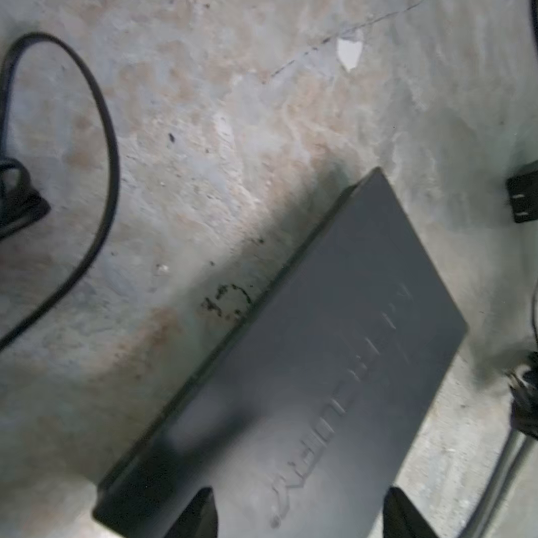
Quick one: in the hand's frame, is the switch at (319, 388) up or down from the tool line, and how far? Answer in a sentence. -> To bring the jaws onto the switch at (319, 388) vertically in the wrist view, the gripper should travel 0.001 m up.
How far must I translate sideways so my jaws align with the switch at (319, 388)? Answer in a sentence. -> Lining my fingers up with the switch at (319, 388) takes a sideways move of 0.009 m right.
